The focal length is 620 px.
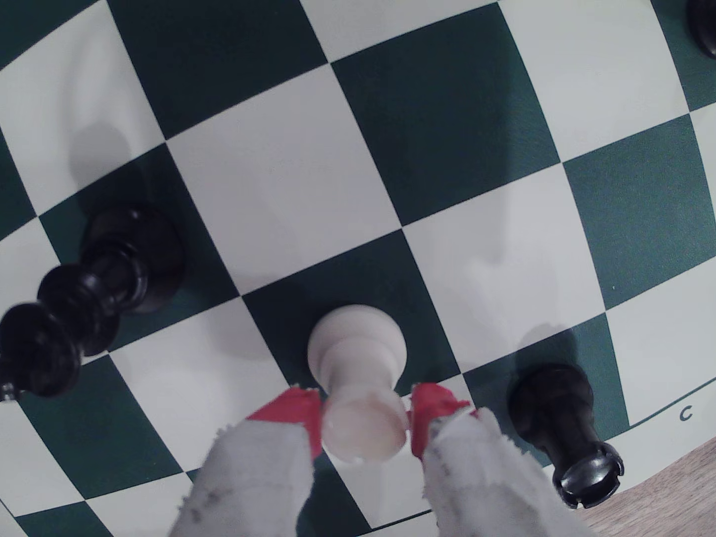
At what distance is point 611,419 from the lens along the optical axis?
5.59 inches

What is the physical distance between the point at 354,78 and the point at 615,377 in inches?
3.69

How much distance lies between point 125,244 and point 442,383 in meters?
0.076

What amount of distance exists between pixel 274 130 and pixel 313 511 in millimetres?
96

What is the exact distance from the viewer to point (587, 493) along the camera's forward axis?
0.357 ft

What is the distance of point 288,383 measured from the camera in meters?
0.136

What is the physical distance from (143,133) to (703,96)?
12.6cm

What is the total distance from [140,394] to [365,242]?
2.56 inches

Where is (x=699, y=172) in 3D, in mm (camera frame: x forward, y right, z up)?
(123, 81, 23)

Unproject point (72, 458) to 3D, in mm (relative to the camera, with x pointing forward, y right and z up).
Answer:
(144, -78, -52)

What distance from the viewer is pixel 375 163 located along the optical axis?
0.398 ft

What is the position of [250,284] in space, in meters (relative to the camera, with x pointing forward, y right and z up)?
(0.129, -0.023, -0.003)

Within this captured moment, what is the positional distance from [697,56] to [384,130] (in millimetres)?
78

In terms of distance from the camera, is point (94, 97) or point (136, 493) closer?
point (94, 97)

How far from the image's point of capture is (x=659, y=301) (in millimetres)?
132

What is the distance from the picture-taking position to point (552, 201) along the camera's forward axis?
0.408ft

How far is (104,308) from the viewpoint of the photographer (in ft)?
0.308

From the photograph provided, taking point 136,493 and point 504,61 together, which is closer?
point 504,61

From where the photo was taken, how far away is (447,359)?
135 millimetres

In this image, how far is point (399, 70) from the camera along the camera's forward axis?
116 millimetres

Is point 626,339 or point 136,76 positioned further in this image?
point 626,339
